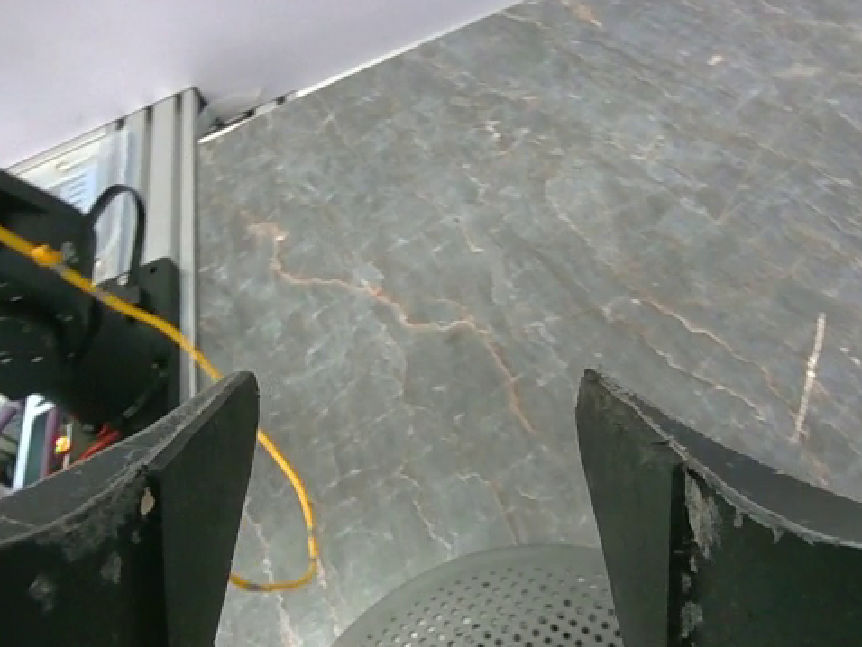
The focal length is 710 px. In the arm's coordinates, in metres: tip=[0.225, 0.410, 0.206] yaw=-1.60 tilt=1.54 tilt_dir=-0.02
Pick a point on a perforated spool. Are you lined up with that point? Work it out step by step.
Perforated spool: at (496, 644)
Spot straight below the gripper: (520, 570)
Gap right in the image: about -0.010 m
Gap up in the image: about -0.022 m
Image right, in the arm's axes = (cos(yaw), sin(yaw)) = (cos(-1.60), sin(-1.60)) = (-0.029, -1.000)
Image up, in the arm's axes = (-sin(yaw), cos(yaw)) = (1.000, -0.029)
Move = gap right * image right + gap up * image up = -0.010 * (-0.029, -1.000) + (-0.022) * (1.000, -0.029) = (-0.022, 0.011) m
Target = tip + move = (0.225, 0.410) + (-0.022, 0.011) = (0.203, 0.421) m
Distance to move = sqrt((-0.022)^2 + 0.011^2) = 0.025 m
Lined up (within 0.02 m)? 0.025 >= 0.02, so no
